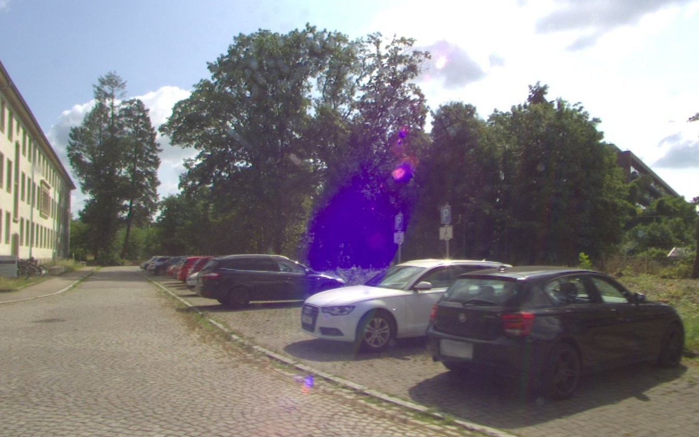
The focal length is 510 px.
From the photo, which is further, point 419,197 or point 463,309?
point 419,197

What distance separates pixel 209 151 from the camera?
159 feet

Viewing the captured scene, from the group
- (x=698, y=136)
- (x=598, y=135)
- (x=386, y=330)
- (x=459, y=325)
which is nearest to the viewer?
(x=459, y=325)

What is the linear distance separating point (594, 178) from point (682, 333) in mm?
43393

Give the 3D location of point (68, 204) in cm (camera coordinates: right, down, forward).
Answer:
(-4152, -190, 7540)

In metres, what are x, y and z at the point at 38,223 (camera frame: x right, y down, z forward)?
(-29.63, 0.50, 48.52)

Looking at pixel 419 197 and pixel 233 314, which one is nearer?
pixel 233 314

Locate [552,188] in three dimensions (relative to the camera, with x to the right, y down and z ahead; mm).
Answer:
(16956, -2363, 42576)

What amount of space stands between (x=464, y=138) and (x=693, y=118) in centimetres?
2766

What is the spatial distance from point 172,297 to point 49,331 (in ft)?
28.8

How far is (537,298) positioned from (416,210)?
5699 cm

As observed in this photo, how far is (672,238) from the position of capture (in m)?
62.8

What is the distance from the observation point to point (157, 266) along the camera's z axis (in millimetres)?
40266

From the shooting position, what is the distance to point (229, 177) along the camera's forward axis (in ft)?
158

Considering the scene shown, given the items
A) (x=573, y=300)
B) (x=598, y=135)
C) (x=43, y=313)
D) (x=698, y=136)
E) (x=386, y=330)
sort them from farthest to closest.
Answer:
(x=598, y=135)
(x=698, y=136)
(x=43, y=313)
(x=386, y=330)
(x=573, y=300)

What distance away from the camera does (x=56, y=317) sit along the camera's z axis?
12.2 metres

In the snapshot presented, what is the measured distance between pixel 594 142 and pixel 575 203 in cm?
656

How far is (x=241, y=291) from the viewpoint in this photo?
582 inches

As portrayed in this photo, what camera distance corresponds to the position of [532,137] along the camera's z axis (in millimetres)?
46157

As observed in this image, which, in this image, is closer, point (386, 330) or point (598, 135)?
point (386, 330)

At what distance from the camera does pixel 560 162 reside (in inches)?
1851

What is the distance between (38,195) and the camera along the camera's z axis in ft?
157

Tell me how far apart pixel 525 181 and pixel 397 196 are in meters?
15.2
